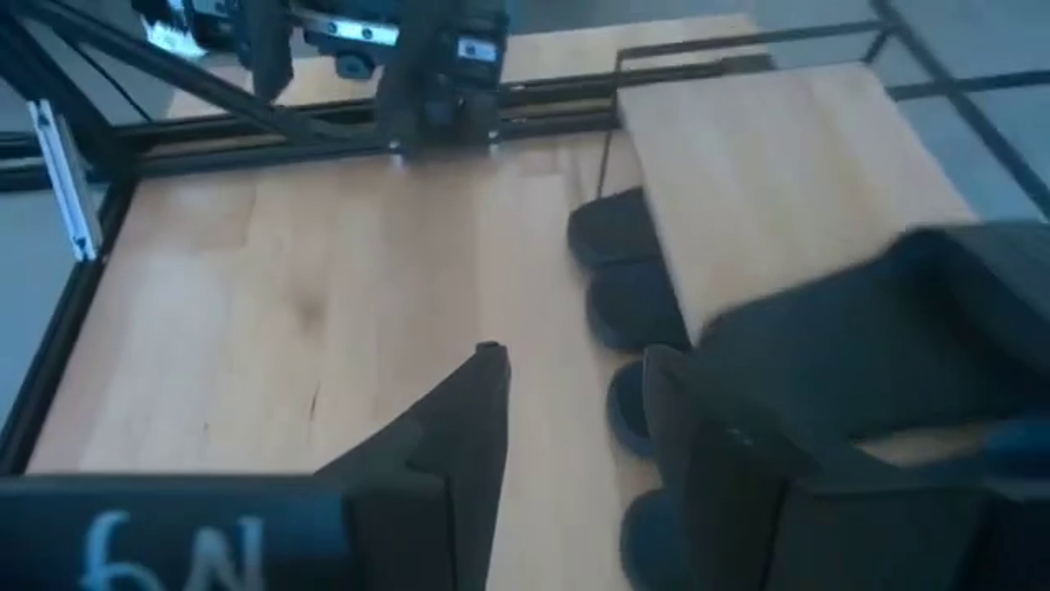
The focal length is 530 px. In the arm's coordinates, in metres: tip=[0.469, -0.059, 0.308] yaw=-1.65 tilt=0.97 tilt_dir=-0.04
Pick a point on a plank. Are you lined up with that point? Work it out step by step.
Plank: pixel (793, 173)
Going straight down, the gripper lands at: (561, 581)
Error right in the picture ≈ 0.161 m
Error up in the picture ≈ 0.221 m
Picture right, in the arm's axes = (cos(yaw), sin(yaw)) = (cos(-1.65), sin(-1.65)) = (-0.079, -0.997)
Picture up, in the arm's axes = (-sin(yaw), cos(yaw)) = (0.997, -0.079)
Move = error right × picture right + error up × picture up = 0.161 × (-0.079, -0.997) + 0.221 × (0.997, -0.079) = (0.208, -0.178) m
Target = tip + move = (0.469, -0.059) + (0.208, -0.178) = (0.677, -0.237) m
Length of the move = √(0.208² + (-0.178)²) = 0.274 m
Lined up (within 0.02 m)? 0.274 ≥ 0.02, so no
